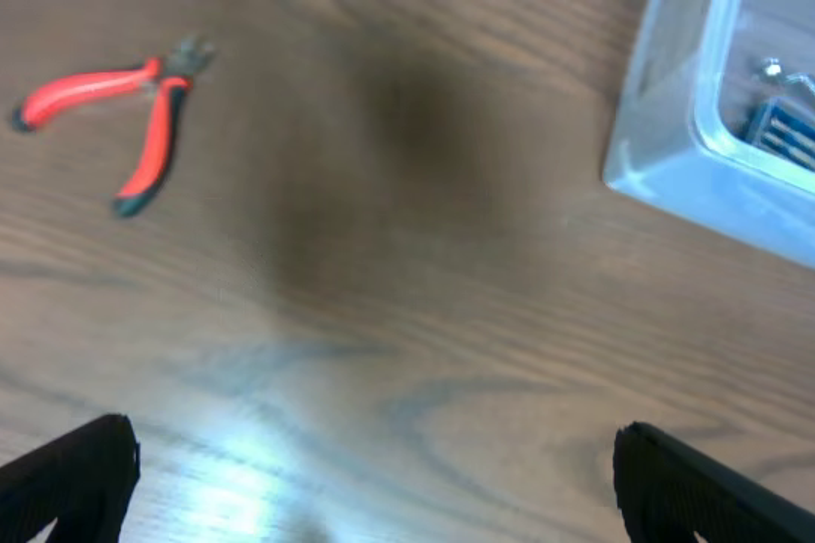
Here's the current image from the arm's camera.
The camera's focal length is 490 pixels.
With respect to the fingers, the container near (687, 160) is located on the right.
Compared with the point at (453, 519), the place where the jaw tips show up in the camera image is higher.
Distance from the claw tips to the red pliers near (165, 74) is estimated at 257 mm.
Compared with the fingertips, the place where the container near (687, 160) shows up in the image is higher.
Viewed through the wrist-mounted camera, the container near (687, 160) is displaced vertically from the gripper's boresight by 20 mm up.
